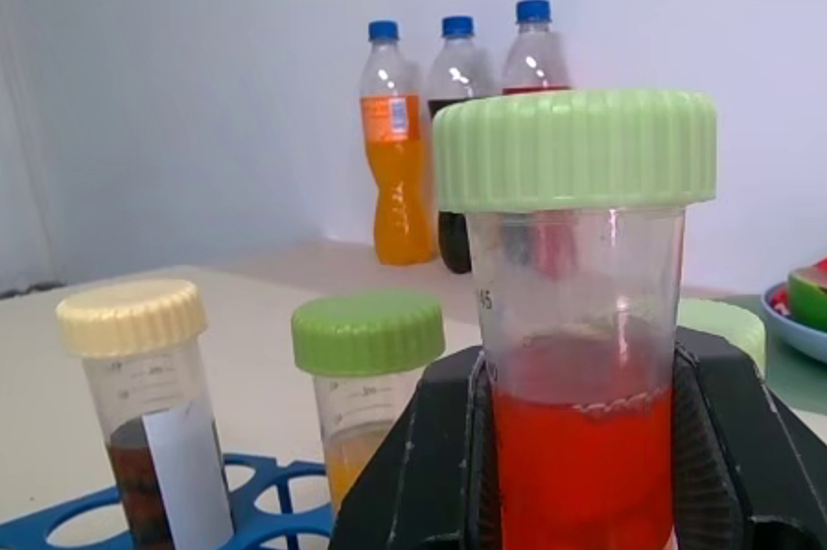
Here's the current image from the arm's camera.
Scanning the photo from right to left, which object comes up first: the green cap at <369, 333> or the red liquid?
The red liquid.

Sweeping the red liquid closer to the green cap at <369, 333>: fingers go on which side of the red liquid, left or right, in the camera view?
Right.

